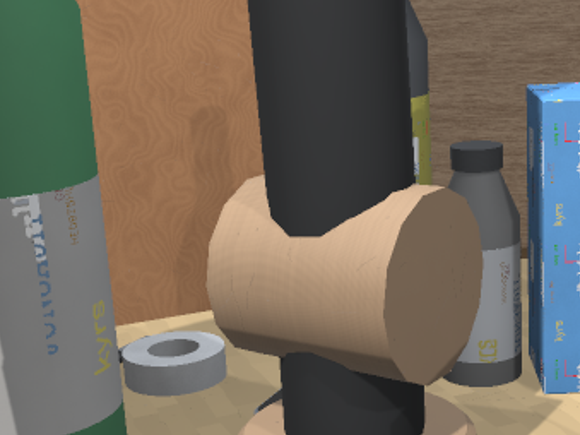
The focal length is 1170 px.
**Question:** Depth ordering question: point (151,146) in front of the bottle at (2,197) relative to the camera?
**Answer:** no

**Question:** Depth ordering question: point (72,33) in front of point (91,28) relative to the camera?
**Answer:** yes

**Question:** Depth ordering question: point (500,160) in front of point (469,220) relative to the camera?
**Answer:** no

**Question:** Camera-to-point (430,208) range? A rough figure will do. Reply in plain English.
**Answer:** Point (430,208) sits about 490 mm away.

**Question:** I'd like to know the distance between point (430,208) and point (91,28). A rough figure will do. Reply in plain English.
**Answer:** Roughly 628 mm.

**Question:** distance from camera to point (442,329)? A rough figure will do. Reply in plain English.
**Answer:** Point (442,329) sits about 509 mm away.

